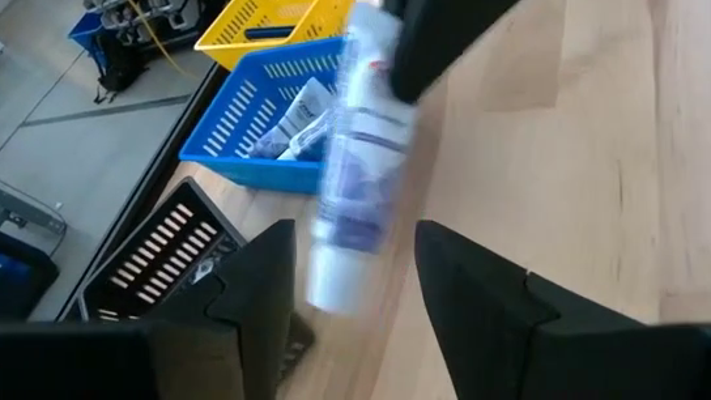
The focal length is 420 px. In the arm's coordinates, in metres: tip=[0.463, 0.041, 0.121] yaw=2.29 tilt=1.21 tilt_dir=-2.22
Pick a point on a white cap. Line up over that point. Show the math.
White cap: at (340, 267)
Where the gripper would land: (478, 392)
Offset right in the picture: about -0.017 m
Offset up in the picture: about 0.012 m
Picture right, in the arm's axes = (cos(yaw), sin(yaw)) = (cos(2.29), sin(2.29)) = (-0.659, 0.752)
Picture up, in the arm's axes = (-sin(yaw), cos(yaw)) = (-0.752, -0.659)
Move = offset right * picture right + offset up * picture up = -0.017 * (-0.659, 0.752) + 0.012 * (-0.752, -0.659) = (0.002, -0.021) m
New position = tip + move = (0.463, 0.041) + (0.002, -0.021) = (0.465, 0.020) m
Distance to move = sqrt(0.002^2 + (-0.021)^2) = 0.021 m
Lined up to begin with (within 0.02 m)? 0.021 >= 0.02, so no
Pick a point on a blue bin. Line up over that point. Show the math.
Blue bin: at (265, 81)
Where the gripper would land: (478, 392)
Offset right in the picture: about -0.103 m
Offset up in the picture: about 0.253 m
Picture right, in the arm's axes = (cos(yaw), sin(yaw)) = (cos(2.29), sin(2.29)) = (-0.659, 0.752)
Picture up, in the arm's axes = (-sin(yaw), cos(yaw)) = (-0.752, -0.659)
Move = offset right * picture right + offset up * picture up = -0.103 * (-0.659, 0.752) + 0.253 * (-0.752, -0.659) = (-0.122, -0.244) m
New position = tip + move = (0.463, 0.041) + (-0.122, -0.244) = (0.341, -0.203) m
Distance to move = sqrt((-0.122)^2 + (-0.244)^2) = 0.273 m
Lined up to begin with (within 0.02 m)? 0.273 >= 0.02, so no
